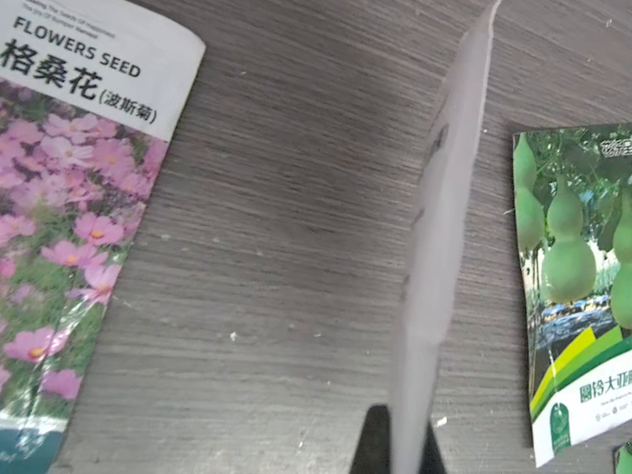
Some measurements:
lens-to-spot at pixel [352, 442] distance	21 centimeters
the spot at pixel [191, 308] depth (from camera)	19 centimeters
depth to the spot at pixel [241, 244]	19 centimeters
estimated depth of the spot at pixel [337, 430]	21 centimeters
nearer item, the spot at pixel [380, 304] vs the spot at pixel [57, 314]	the spot at pixel [57, 314]
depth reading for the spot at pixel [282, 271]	20 centimeters
